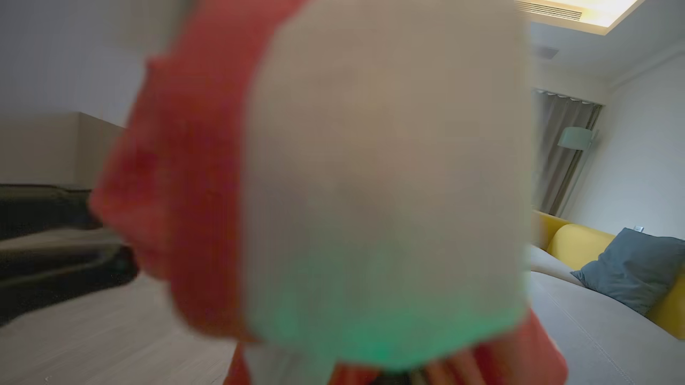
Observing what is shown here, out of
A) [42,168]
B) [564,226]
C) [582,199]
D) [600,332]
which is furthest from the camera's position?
[582,199]

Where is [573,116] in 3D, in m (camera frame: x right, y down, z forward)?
(2.691, -0.905, 3.010)

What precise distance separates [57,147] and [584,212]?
12.834 ft

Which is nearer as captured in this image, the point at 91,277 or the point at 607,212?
the point at 91,277

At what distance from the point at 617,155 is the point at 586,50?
1.072m

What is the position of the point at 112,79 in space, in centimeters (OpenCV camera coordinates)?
(-105.1, -52.4, 117.8)

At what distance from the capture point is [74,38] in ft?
3.295

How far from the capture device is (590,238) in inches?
69.38

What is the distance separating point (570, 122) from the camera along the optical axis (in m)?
3.032

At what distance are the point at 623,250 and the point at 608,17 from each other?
6.623 feet

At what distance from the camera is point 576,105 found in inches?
117.75

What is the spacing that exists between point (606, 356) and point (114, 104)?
2.080 meters

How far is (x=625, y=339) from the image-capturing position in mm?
809

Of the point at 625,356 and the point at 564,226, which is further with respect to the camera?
the point at 564,226

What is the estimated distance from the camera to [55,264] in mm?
88

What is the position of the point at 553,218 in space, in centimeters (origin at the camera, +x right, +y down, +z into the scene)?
(188.0, 21.7, 233.8)

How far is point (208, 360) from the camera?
73.3 centimetres

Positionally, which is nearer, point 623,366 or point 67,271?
point 67,271

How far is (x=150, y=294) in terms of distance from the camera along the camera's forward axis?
2.990ft

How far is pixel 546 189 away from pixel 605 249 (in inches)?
80.53

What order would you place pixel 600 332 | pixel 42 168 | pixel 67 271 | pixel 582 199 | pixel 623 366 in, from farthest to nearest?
pixel 582 199, pixel 42 168, pixel 600 332, pixel 623 366, pixel 67 271

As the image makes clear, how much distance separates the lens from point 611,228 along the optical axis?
213.0cm

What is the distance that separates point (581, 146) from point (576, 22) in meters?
1.391
